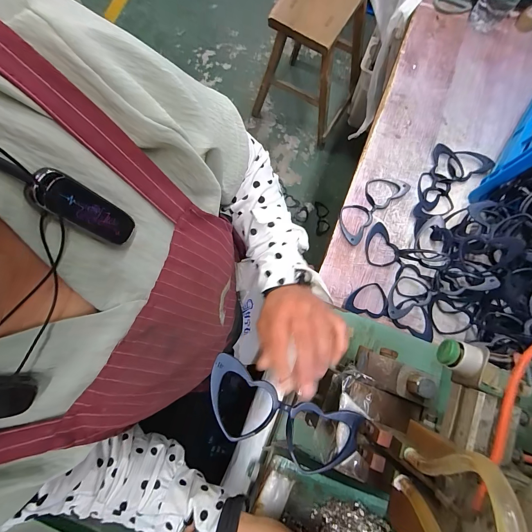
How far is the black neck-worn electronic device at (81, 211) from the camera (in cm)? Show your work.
Edge pixels: (31, 180), (132, 234)
Physical size ≈ 7.5 cm
Size in pixels = √((132 − 31)² + (234 − 180)²) = 115 px
Focal length ≈ 280 px
Distance = focal length × physical size ÷ size in pixels = 280 × 7.5 ÷ 115 = 18.3 cm
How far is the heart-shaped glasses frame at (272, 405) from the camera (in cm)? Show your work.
Edge pixels: (209, 386), (354, 452)
Physical size ≈ 14.2 cm
Size in pixels = √((354 − 209)² + (452 − 386)²) = 159 px
Distance = focal length × physical size ÷ size in pixels = 280 × 14.2 ÷ 159 = 25.0 cm
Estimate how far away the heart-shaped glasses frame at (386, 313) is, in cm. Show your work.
Edge pixels: (346, 298), (433, 332)
Physical size ≈ 15.3 cm
Size in pixels = √((433 − 346)² + (332 − 298)²) = 93 px
Distance = focal length × physical size ÷ size in pixels = 280 × 15.3 ÷ 93 = 46.1 cm
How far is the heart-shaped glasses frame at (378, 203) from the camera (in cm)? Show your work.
Edge pixels: (404, 181), (347, 241)
Physical size ≈ 14.6 cm
Size in pixels = √((404 − 347)² + (241 − 181)²) = 83 px
Distance = focal length × physical size ÷ size in pixels = 280 × 14.6 ÷ 83 = 49.3 cm
